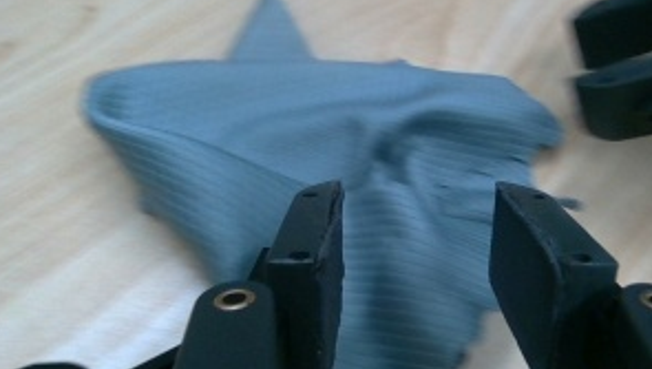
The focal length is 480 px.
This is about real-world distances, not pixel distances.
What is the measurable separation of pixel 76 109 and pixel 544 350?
166 millimetres

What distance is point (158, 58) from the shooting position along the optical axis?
0.190 meters

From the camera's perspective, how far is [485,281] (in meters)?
0.127

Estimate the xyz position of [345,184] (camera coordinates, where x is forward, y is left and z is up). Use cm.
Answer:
(14.7, -0.6, 0.0)

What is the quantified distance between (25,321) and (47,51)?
10.6 centimetres

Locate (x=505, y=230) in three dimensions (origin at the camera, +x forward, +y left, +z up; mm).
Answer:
(92, -35, -9)

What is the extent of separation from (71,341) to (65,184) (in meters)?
0.051

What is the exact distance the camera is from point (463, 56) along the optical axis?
19.7 centimetres

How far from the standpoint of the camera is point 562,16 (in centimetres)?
21.5

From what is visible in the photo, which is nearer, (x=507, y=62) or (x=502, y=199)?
(x=502, y=199)

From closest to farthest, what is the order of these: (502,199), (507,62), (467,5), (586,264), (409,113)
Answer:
1. (586,264)
2. (502,199)
3. (409,113)
4. (507,62)
5. (467,5)

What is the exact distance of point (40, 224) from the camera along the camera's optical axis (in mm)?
149

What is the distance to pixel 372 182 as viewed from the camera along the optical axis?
14.3cm

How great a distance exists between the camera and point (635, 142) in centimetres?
17.3

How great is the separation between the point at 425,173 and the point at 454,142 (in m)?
0.018

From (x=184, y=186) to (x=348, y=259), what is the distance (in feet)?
0.150

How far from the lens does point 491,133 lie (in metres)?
0.158

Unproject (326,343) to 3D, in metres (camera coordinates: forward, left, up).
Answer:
(0.076, 0.000, -0.025)

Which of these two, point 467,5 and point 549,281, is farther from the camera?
point 467,5

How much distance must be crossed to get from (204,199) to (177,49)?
0.097 m

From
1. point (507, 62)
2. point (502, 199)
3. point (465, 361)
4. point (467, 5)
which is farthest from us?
point (467, 5)

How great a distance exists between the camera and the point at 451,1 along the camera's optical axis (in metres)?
0.217
